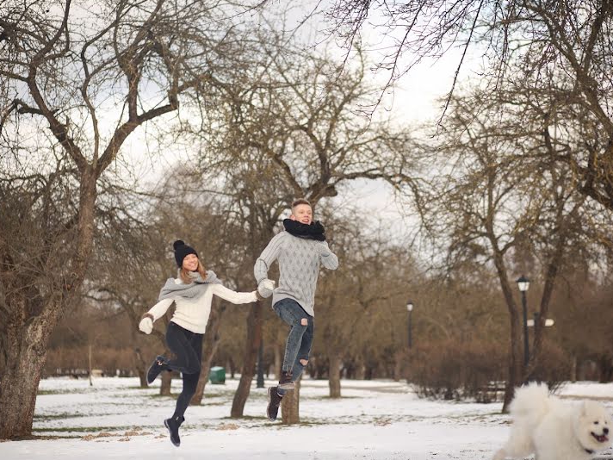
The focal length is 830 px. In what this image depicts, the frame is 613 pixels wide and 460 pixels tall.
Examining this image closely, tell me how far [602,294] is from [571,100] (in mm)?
31165

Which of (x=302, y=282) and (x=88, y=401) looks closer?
(x=302, y=282)

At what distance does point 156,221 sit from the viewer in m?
21.3

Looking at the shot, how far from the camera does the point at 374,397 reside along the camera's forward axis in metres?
36.0

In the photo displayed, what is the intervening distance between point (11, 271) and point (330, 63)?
8.49 meters

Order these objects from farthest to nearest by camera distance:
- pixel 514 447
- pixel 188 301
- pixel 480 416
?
pixel 480 416 → pixel 188 301 → pixel 514 447

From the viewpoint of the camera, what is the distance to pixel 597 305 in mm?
41743

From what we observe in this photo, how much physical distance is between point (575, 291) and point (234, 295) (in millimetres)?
20076

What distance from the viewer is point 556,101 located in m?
12.7

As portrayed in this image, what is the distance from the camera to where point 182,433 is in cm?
1651

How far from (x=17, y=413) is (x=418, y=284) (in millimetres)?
19950

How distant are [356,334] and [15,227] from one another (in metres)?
26.4

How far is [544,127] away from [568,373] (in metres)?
15.5

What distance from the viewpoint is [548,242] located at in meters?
21.2

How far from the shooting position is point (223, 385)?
50.8m

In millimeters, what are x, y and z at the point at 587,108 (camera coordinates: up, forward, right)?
(1814, 12395, 4187)

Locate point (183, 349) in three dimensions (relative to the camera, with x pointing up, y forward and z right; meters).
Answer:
(-1.23, 8.59, -1.27)

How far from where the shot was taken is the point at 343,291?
31798 millimetres

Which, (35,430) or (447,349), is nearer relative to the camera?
(35,430)

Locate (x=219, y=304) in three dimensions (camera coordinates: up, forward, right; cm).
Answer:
(-272, 3036, -319)

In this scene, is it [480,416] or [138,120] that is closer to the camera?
[138,120]

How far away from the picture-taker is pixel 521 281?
2360cm

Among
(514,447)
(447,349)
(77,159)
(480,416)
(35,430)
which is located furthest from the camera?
(447,349)
